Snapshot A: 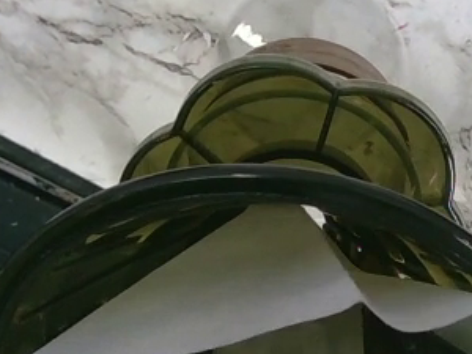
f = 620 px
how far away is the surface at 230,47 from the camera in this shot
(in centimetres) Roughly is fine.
29 centimeters.
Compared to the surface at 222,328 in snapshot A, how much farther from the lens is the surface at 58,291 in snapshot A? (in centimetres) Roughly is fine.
2 centimeters.
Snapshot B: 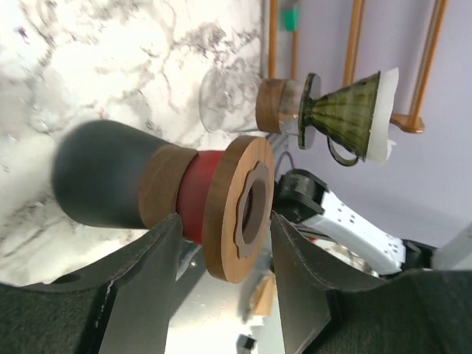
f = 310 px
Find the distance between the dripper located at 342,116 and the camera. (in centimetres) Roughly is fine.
34 centimeters.
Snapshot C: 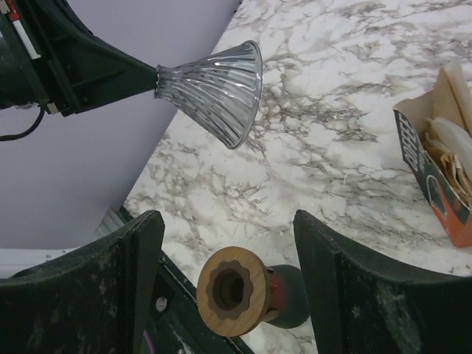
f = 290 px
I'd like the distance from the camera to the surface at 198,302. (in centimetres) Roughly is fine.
35 centimeters.
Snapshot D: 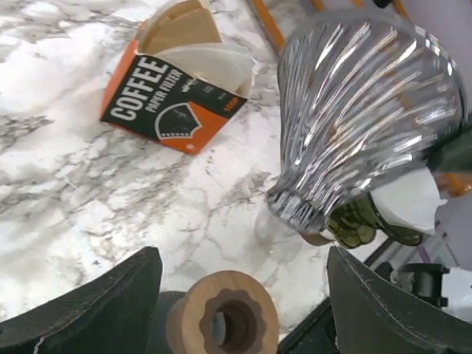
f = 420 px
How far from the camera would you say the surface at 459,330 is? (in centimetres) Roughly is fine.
7 centimeters.
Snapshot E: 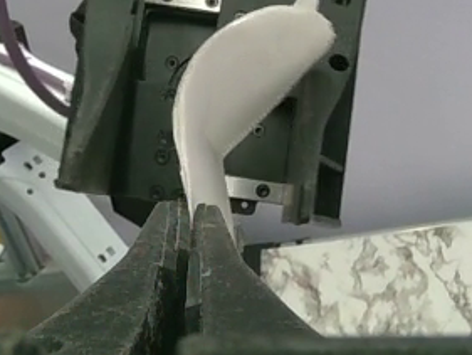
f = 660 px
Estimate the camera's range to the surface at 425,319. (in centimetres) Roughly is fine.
72 centimeters.
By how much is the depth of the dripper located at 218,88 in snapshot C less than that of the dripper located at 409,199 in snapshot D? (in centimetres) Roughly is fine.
15 centimeters.
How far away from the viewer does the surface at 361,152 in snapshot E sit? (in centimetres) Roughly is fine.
83 centimeters.
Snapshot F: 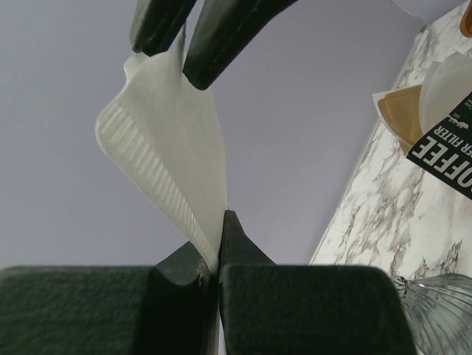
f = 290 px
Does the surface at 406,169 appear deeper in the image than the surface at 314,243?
No.
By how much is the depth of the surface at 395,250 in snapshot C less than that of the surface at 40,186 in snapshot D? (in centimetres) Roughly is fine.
8 centimeters.
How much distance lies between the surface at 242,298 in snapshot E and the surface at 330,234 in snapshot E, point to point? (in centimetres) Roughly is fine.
83 centimeters.
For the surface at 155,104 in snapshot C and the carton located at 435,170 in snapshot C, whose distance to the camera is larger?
The surface at 155,104 in snapshot C.
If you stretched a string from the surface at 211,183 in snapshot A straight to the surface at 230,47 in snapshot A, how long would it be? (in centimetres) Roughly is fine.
21 centimeters.
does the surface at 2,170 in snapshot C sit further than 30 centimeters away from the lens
Yes.
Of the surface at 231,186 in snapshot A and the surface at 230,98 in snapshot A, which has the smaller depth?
The surface at 231,186 in snapshot A.
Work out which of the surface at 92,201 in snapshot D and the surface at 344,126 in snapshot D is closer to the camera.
The surface at 344,126 in snapshot D.
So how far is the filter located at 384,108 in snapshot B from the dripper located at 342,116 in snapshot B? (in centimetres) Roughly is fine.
5 centimeters.
